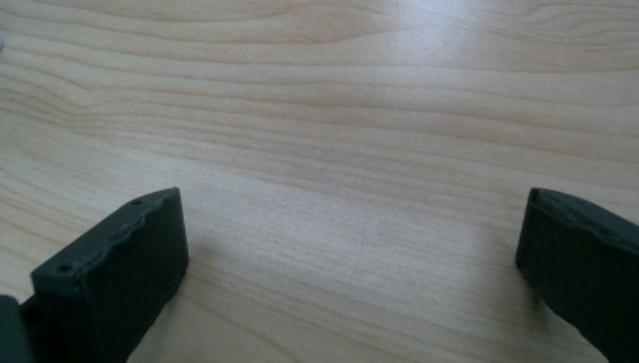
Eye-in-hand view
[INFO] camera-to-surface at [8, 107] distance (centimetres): 12.2
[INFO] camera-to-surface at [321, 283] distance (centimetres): 9.4
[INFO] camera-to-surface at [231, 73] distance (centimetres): 12.8
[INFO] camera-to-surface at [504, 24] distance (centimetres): 13.9
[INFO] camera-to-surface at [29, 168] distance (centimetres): 11.1
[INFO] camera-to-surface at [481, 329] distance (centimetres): 8.8
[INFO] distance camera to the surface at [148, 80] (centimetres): 12.7
